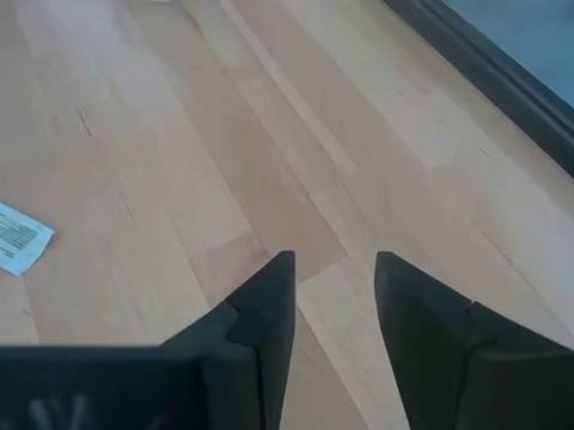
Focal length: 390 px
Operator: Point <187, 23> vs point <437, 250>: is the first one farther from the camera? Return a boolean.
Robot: true
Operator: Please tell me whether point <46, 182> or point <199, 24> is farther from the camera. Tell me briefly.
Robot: I'd go with point <199, 24>.
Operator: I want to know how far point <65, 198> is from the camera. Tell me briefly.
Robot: 27.4 centimeters or so.
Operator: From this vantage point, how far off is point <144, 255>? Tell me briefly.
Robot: 25.5 centimeters or so.
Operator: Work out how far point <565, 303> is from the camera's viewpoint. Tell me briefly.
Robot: Looks like 24.9 centimeters.
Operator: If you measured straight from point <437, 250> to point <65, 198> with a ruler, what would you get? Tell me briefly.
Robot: It's about 26.1 centimeters.
